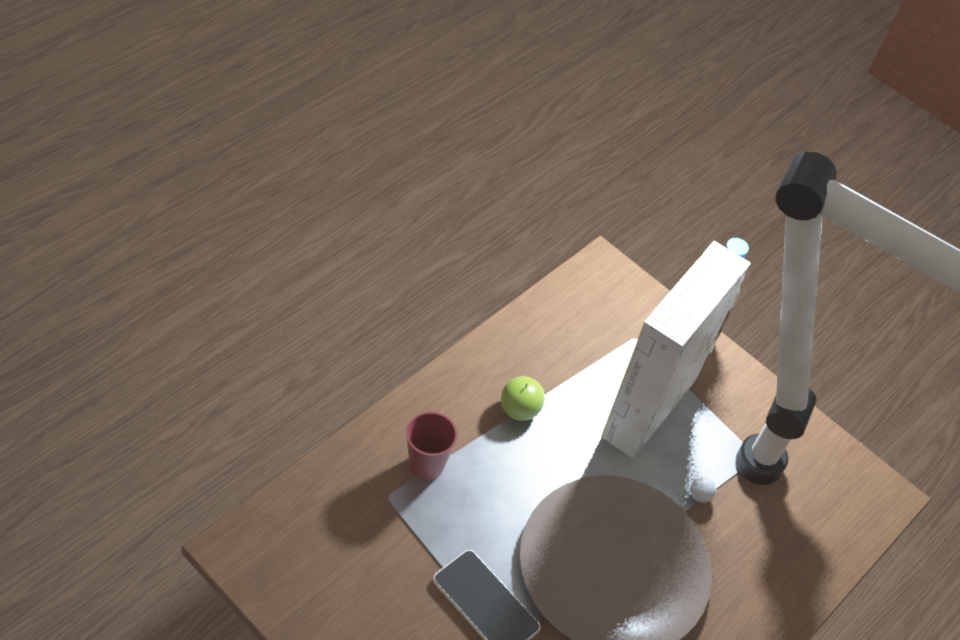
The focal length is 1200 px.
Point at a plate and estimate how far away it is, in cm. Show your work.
Position in the image: (615, 561)
Opposite edges: (520, 557), (709, 557)
Size in the image = 709 - 520 = 189 px
True size ~ 26.0 cm
Distance from the camera = focal length * true size / size in the image = 1200 * 26.0 / 189 = 165.1 cm
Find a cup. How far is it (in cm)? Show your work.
Position in the image: (430, 440)
Opposite edges: (413, 474), (440, 414)
Size in the image = sqrt((440 - 413)**2 + (474 - 414)**2) = 66 px
True size ~ 9.1 cm
Distance from the camera = focal length * true size / size in the image = 1200 * 9.1 / 66 = 165.5 cm
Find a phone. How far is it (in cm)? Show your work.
Position in the image: (485, 600)
Opposite edges: (467, 620), (504, 586)
Size in the image = sqrt((504 - 467)**2 + (620 - 586)**2) = 50 px
True size ~ 6.7 cm
Distance from the camera = focal length * true size / size in the image = 1200 * 6.7 / 50 = 160.8 cm
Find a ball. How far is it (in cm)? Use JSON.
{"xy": [703, 489], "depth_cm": 167.4}
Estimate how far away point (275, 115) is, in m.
2.908
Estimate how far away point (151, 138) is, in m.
2.815
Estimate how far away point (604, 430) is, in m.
1.729
